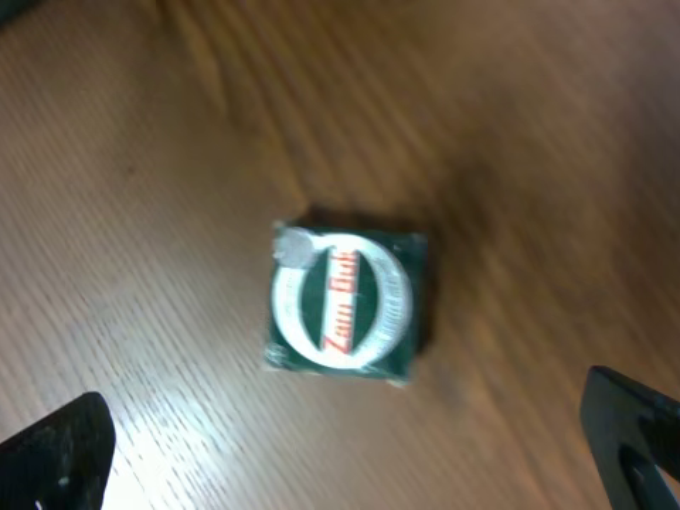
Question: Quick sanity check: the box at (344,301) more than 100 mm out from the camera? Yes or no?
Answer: Yes.

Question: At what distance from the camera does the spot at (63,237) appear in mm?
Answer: 225 mm.

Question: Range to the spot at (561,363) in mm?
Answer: 208 mm.

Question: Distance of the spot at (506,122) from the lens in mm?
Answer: 216 mm.

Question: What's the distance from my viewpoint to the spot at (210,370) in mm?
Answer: 217 mm.

